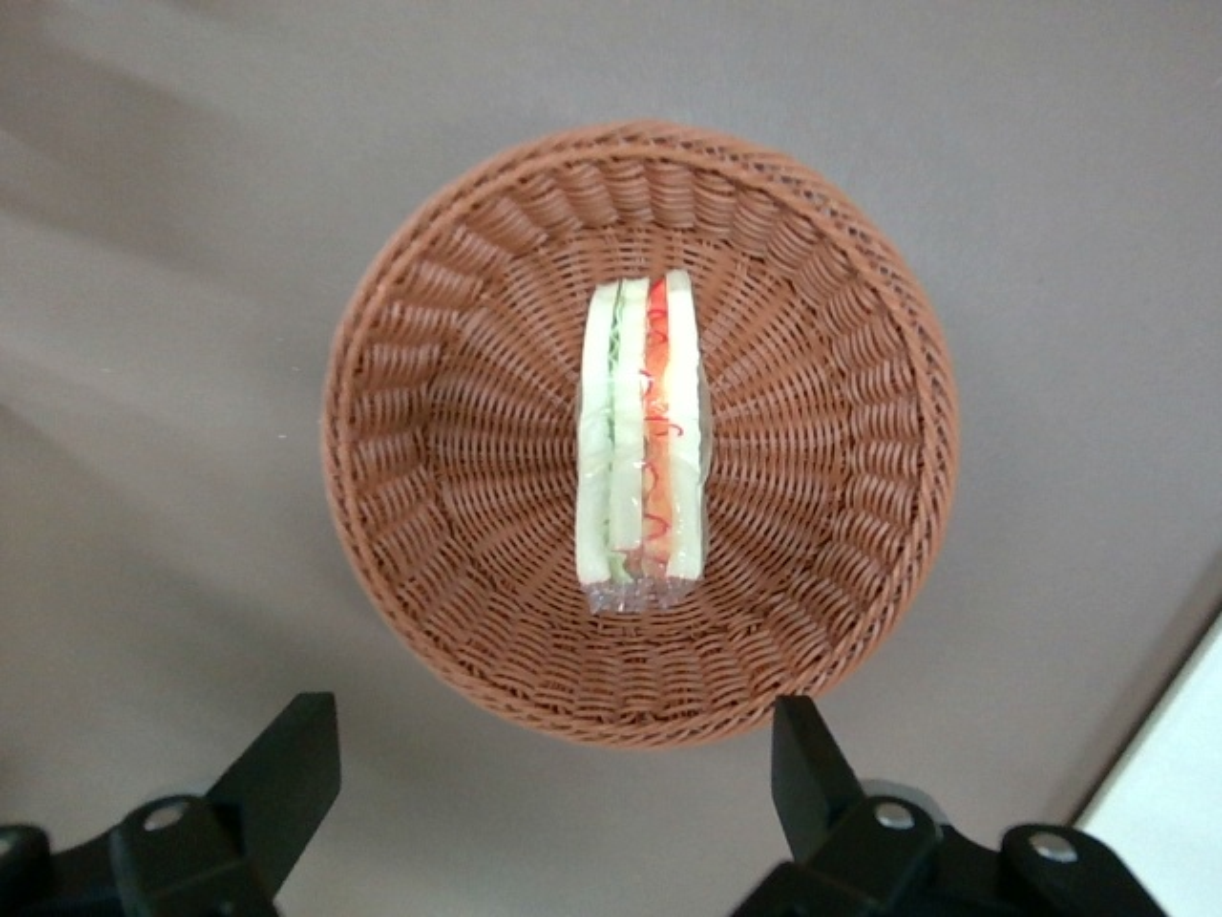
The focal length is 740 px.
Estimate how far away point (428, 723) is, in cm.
44.1
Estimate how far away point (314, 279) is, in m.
0.39
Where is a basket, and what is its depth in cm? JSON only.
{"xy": [455, 362], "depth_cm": 38.1}
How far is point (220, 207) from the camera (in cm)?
38.5
